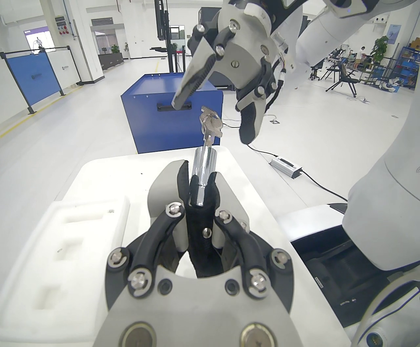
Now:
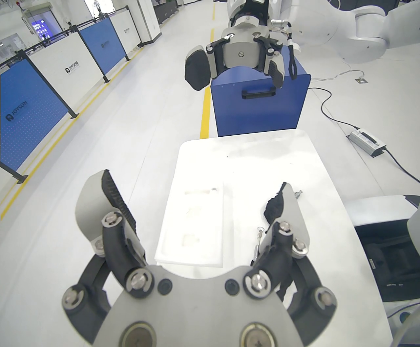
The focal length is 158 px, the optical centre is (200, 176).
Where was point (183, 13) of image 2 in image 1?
[128, 64]
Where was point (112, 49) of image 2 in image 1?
[44, 82]
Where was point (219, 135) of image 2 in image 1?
[137, 153]
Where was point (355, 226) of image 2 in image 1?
[291, 242]
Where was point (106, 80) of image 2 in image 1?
[31, 112]
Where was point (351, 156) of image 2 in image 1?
[276, 179]
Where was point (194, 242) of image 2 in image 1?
[57, 298]
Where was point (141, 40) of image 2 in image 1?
[80, 79]
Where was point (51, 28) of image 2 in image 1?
out of view
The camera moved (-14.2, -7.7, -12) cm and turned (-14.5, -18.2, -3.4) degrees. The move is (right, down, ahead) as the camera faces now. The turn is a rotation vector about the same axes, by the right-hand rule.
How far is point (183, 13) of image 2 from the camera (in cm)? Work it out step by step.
In image 1: (128, 64)
Lens distortion: too large to triangulate
Estimated depth ≈ 585.2 cm
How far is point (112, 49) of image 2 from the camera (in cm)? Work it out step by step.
In image 1: (44, 82)
Lens distortion: too large to triangulate
Estimated depth ≈ 372.4 cm
